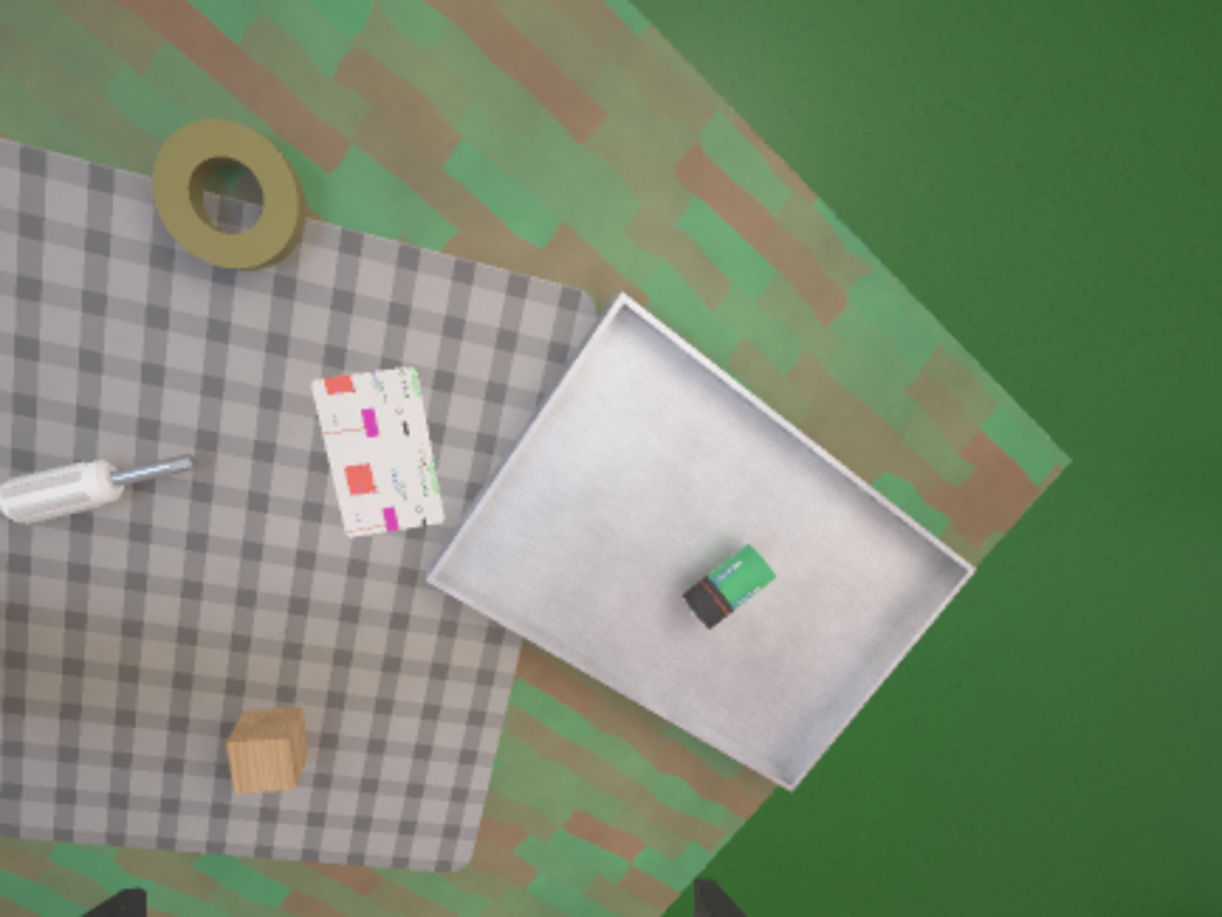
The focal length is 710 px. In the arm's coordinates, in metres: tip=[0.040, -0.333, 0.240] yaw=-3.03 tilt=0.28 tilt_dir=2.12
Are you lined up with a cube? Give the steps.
Cube: at (266, 751)
Spot straight below the gripper: (449, 511)
Gap right in the picture ≈ -0.103 m
Gap up in the picture ≈ -0.123 m
Picture right, in the arm's axes = (cos(yaw), sin(yaw)) = (cos(-3.03), sin(-3.03)) = (-0.994, -0.111)
Picture up, in the arm's axes = (-sin(yaw), cos(yaw)) = (0.111, -0.994)
Move = gap right · picture right + gap up · picture up = -0.103 · (-0.994, -0.111) + (-0.123) · (0.111, -0.994) = (0.089, 0.134) m
Target = tip + move = (0.040, -0.333) + (0.089, 0.134) = (0.129, -0.199) m
Distance to move = √(0.089² + 0.134²) = 0.161 m
Lined up (within 0.02 m)? 0.161 ≥ 0.02, so no
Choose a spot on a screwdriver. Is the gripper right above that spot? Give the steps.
Screwdriver: at (77, 486)
Spot straight below the gripper: (449, 511)
Gap right in the picture ≈ -0.175 m
Gap up in the picture ≈ 0.025 m
Picture right, in the arm's axes = (cos(yaw), sin(yaw)) = (cos(-3.03), sin(-3.03)) = (-0.994, -0.111)
Picture up, in the arm's axes = (-sin(yaw), cos(yaw)) = (0.111, -0.994)
Move = gap right · picture right + gap up · picture up = -0.175 · (-0.994, -0.111) + 0.025 · (0.111, -0.994) = (0.177, -0.005) m
Target = tip + move = (0.040, -0.333) + (0.177, -0.005) = (0.217, -0.338) m
Distance to move = √(0.177² + (-0.005)²) = 0.177 m
Lined up (within 0.02 m)? 0.177 ≥ 0.02, so no
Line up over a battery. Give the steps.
Battery: at (729, 585)
Spot straight below the gripper: (449, 511)
Gap right in the picture ≈ 0.156 m
Gap up in the picture ≈ -0.043 m
Picture right, in the arm's axes = (cos(yaw), sin(yaw)) = (cos(-3.03), sin(-3.03)) = (-0.994, -0.111)
Picture up, in the arm's axes = (-sin(yaw), cos(yaw)) = (0.111, -0.994)
Move = gap right · picture right + gap up · picture up = 0.156 · (-0.994, -0.111) + (-0.043) · (0.111, -0.994) = (-0.160, 0.025) m
Target = tip + move = (0.040, -0.333) + (-0.160, 0.025) = (-0.120, -0.308) m
Distance to move = √((-0.160)² + 0.025²) = 0.162 m
Lined up to begin with (within 0.02 m)? 0.162 ≥ 0.02, so no
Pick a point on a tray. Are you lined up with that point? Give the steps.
Tray: at (667, 514)
Spot straight below the gripper: (449, 511)
Gap right in the picture ≈ 0.125 m
Gap up in the picture ≈ -0.006 m
Picture right, in the arm's axes = (cos(yaw), sin(yaw)) = (cos(-3.03), sin(-3.03)) = (-0.994, -0.111)
Picture up, in the arm's axes = (-sin(yaw), cos(yaw)) = (0.111, -0.994)
Move = gap right · picture right + gap up · picture up = 0.125 · (-0.994, -0.111) + (-0.006) · (0.111, -0.994) = (-0.125, -0.008) m
Target = tip + move = (0.040, -0.333) + (-0.125, -0.008) = (-0.085, -0.341) m
Distance to move = √((-0.125)² + (-0.008)²) = 0.125 m
Lined up (within 0.02 m)? 0.125 ≥ 0.02, so no
